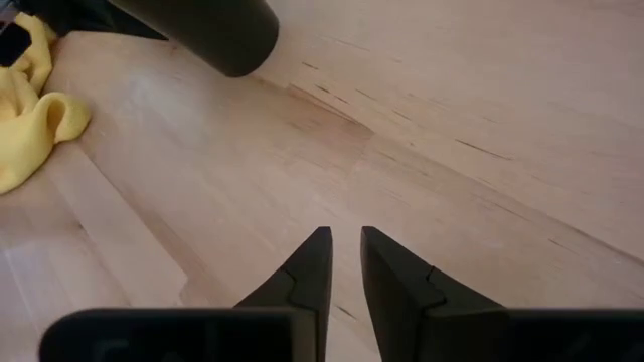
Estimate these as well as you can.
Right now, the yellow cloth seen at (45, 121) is 35 cm from the gripper tips.
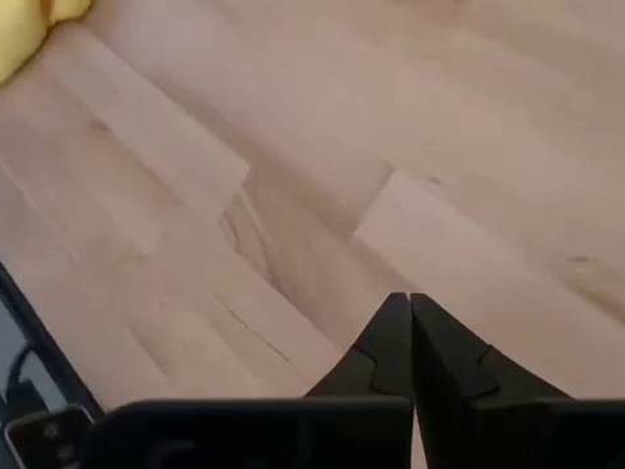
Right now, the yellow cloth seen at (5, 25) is 42 cm from the gripper tips.
